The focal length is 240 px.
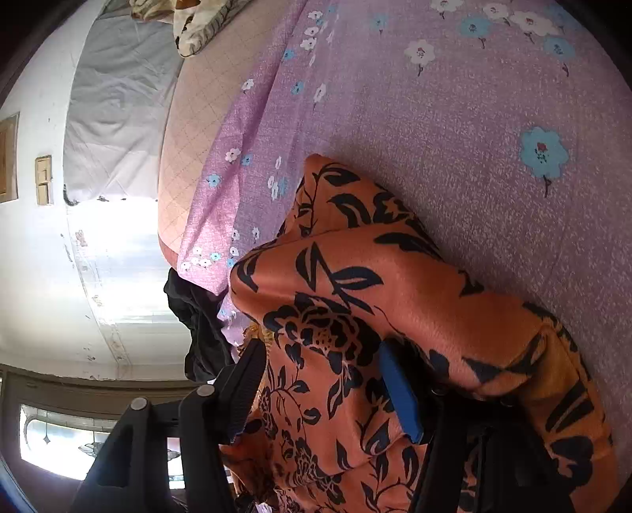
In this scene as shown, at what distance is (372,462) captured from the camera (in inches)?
4.65

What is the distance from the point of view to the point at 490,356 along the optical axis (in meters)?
0.057

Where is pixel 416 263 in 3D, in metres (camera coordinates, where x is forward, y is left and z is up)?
(0.084, -0.035, 0.005)

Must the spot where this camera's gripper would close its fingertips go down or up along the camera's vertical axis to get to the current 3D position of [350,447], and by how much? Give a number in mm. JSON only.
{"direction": "down", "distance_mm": 70}

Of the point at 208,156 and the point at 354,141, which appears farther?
the point at 208,156

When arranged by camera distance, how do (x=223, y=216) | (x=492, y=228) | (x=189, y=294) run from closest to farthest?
(x=492, y=228) < (x=223, y=216) < (x=189, y=294)

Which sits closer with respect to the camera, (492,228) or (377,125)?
(492,228)

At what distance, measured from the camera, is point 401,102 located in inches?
4.33

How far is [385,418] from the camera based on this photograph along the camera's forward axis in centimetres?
10.8

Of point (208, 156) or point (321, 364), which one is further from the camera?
point (208, 156)

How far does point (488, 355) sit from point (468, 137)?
91mm

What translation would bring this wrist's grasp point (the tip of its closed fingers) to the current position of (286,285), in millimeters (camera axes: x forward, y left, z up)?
(0, 19, 32)

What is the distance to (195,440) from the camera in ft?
0.165

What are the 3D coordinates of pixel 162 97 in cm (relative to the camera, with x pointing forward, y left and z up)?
(33.2, 34.5, 39.5)

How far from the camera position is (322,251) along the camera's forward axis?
0.114 meters

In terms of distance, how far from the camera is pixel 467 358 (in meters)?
0.061

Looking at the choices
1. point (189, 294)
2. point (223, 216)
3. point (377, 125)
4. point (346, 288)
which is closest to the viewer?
point (346, 288)

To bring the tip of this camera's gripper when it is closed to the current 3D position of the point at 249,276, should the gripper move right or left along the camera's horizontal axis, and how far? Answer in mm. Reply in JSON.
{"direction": "left", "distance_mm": 46}

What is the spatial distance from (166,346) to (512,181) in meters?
1.335

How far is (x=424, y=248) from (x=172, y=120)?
1.681 feet

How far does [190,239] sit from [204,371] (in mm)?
341

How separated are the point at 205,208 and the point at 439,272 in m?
0.412

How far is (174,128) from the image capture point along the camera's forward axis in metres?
0.335

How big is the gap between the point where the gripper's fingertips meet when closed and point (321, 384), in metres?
0.055

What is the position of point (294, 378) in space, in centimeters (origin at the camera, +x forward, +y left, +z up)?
(19.8, 2.3, -8.7)

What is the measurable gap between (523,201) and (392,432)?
0.392 ft

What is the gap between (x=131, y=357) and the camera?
0.951 m
